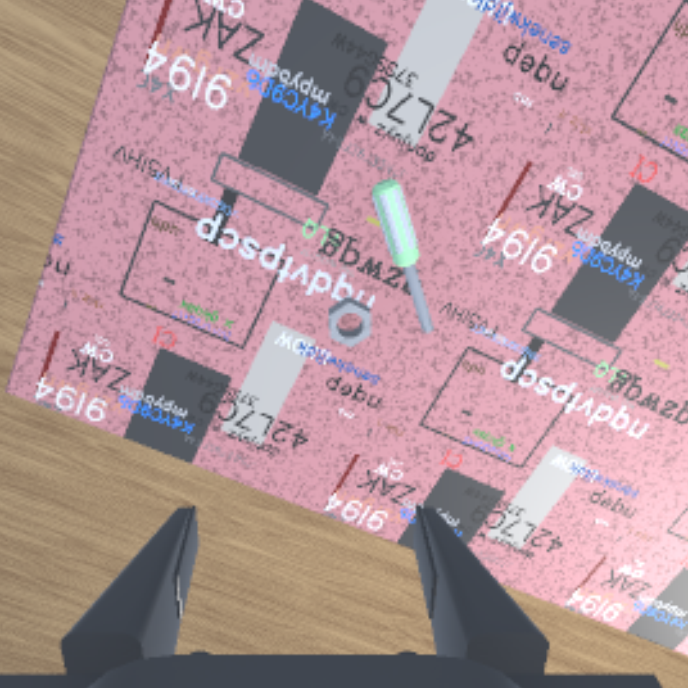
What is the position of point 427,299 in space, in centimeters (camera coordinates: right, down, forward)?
(5.2, -2.6, 45.8)

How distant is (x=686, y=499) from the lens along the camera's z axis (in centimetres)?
52.9

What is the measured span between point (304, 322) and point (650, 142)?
227 mm

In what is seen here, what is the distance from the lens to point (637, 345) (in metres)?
0.480

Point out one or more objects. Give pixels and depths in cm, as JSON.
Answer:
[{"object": "nut", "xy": [352, 335], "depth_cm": 45.4}, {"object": "screwdriver", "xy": [401, 242], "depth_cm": 42.7}]

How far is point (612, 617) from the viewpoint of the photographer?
56.8cm

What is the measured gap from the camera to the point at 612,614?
56.7cm

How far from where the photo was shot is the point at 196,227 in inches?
16.98

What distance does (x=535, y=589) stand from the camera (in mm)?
552

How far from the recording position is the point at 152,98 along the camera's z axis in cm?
40.5

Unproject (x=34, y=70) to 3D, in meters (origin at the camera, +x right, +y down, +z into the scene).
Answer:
(-0.523, -0.452, 1.225)

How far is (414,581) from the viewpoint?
5.507 ft
